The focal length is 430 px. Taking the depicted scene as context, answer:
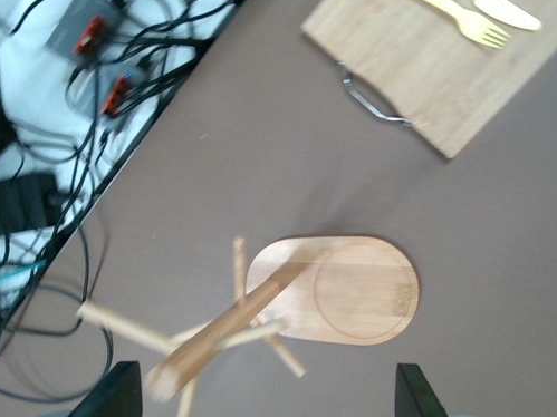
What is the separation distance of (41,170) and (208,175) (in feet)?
0.869

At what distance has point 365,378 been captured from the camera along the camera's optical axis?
0.548 metres

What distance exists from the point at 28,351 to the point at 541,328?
0.732 meters

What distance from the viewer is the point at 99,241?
2.084 ft

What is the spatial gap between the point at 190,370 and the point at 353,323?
281 mm

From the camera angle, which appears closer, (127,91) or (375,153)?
(375,153)

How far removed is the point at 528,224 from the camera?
49.0 cm

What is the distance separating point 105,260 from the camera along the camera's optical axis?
2.081 ft

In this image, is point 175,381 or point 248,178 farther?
point 248,178

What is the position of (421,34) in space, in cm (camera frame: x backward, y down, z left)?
(-49.5, -20.0, -16.4)

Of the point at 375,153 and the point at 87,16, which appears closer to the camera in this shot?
the point at 375,153

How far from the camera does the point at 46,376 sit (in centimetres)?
67.2

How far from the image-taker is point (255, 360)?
58.4 cm

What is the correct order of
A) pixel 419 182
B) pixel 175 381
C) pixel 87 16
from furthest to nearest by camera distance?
pixel 87 16 → pixel 419 182 → pixel 175 381

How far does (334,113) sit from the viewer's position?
1.775 feet

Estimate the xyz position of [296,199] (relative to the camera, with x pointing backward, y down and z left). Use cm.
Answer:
(-55.8, -1.2, -2.3)

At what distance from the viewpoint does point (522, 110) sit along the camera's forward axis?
48.7cm

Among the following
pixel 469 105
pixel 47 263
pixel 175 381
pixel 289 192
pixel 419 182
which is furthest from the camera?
pixel 47 263

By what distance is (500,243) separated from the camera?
19.65 inches

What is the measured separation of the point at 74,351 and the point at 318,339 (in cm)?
38.0

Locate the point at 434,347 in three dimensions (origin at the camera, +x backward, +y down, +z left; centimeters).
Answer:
(-52.4, 17.3, -19.5)

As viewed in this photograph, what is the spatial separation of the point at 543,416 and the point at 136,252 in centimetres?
56.7

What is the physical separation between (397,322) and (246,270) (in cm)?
20.7
